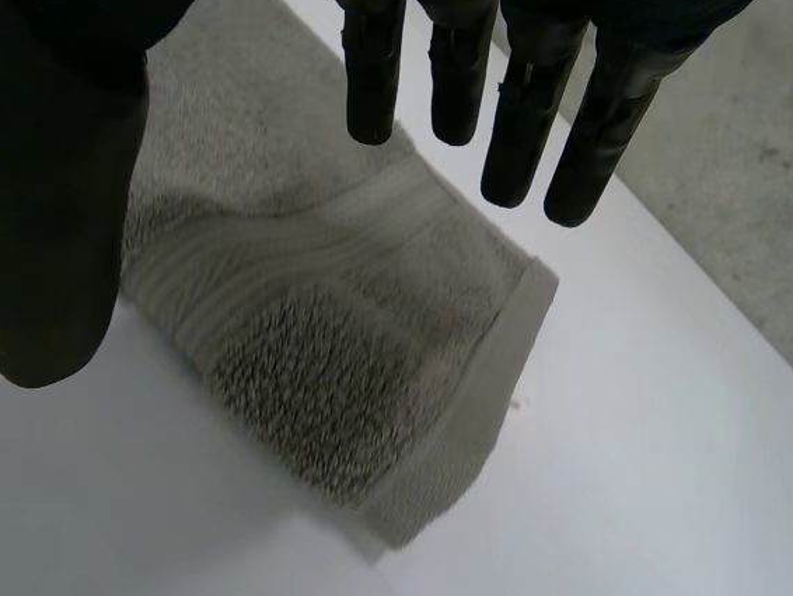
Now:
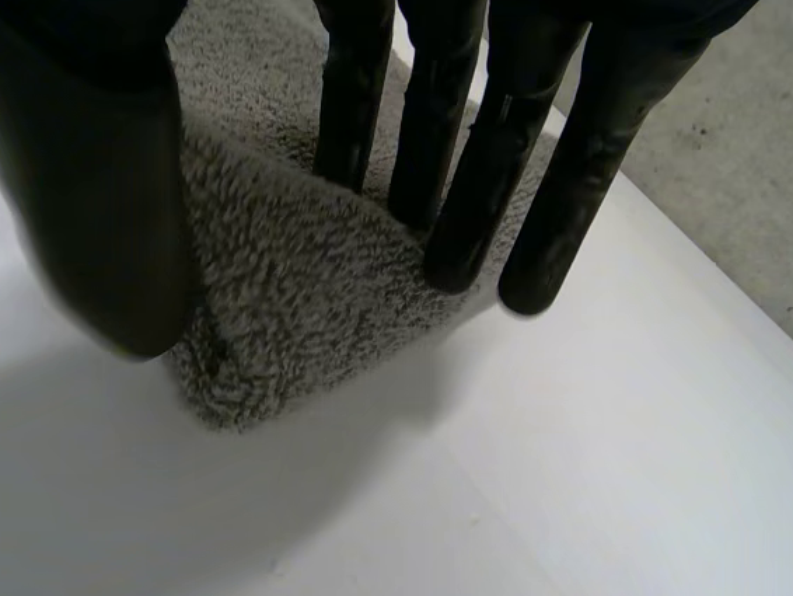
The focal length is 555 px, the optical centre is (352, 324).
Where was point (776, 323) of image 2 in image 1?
[659, 220]
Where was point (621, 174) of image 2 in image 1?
hidden
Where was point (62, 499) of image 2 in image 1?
out of view
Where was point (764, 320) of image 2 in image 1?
[644, 217]
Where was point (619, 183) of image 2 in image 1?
hidden
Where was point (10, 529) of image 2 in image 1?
out of view
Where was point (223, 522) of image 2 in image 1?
out of view
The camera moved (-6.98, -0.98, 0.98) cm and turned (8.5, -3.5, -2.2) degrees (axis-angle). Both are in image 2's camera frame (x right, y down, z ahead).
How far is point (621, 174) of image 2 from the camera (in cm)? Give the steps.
Same point in image 1: hidden, so can't triangulate
Depth ≈ 59.2 cm
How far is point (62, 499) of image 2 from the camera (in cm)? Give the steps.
Same point in image 1: out of view, so can't triangulate
Depth ≈ 9.8 cm
